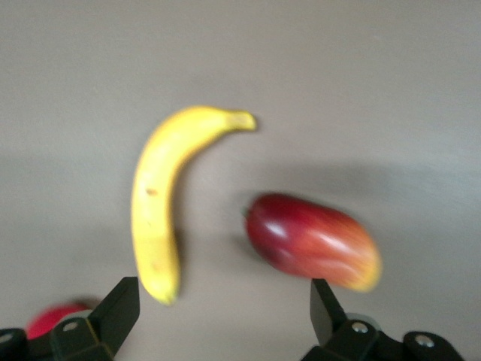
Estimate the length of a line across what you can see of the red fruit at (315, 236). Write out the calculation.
True size ≈ 5.9 cm
Endpoints: (303, 276), (325, 207)
Apparent size = √((325 - 303)² + (276 - 207)²) = 72 px
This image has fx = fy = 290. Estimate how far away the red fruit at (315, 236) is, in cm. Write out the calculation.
Depth = focal length · true size / apparent size = 290 · 5.9 / 72 = 23.8 cm
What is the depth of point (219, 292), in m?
0.29
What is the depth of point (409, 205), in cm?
27.3
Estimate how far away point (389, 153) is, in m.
0.27
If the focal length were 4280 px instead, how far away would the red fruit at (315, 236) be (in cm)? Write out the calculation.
Depth = focal length · true size / apparent size = 4280 · 5.9 / 72 = 350.7 cm
